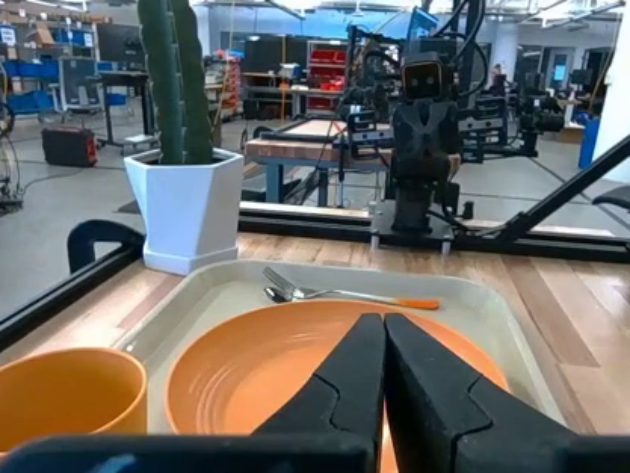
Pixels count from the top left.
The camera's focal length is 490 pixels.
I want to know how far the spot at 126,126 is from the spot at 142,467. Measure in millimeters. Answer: 6444 millimeters
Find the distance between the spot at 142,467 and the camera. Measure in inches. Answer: 1.4 inches
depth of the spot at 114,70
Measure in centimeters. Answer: 524.4 centimeters
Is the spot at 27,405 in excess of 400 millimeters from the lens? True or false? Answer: False
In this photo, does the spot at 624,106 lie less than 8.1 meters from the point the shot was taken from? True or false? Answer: True
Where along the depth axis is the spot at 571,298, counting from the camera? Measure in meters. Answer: 0.580 meters
